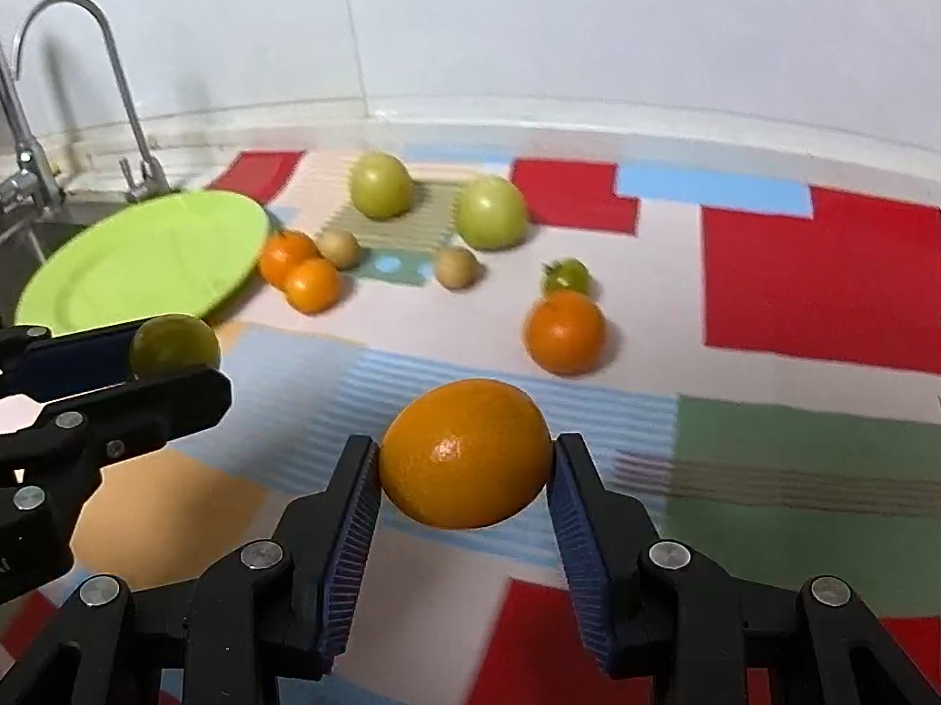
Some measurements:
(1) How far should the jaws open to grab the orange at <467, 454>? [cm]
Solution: Approx. 3.5 centimeters.
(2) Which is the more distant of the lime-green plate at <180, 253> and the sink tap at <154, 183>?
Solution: The sink tap.
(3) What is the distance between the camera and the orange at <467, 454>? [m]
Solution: Approx. 0.104 meters.
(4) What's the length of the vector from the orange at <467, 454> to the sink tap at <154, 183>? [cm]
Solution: Approx. 53.3 centimeters.
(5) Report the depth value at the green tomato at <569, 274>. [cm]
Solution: Approx. 30.5 centimeters.
